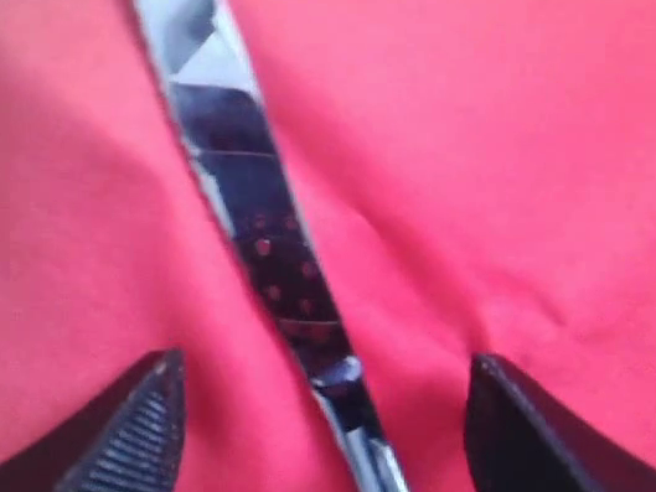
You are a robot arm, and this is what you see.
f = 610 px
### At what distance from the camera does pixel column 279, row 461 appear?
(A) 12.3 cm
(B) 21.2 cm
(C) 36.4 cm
A

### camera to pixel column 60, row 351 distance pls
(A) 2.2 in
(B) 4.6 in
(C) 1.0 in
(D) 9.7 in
B

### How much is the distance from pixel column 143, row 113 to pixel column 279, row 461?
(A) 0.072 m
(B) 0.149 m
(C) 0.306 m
A

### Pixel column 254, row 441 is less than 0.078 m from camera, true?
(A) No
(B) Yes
A

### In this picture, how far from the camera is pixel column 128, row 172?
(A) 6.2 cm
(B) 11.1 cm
B

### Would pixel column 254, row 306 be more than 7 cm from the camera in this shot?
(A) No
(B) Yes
B

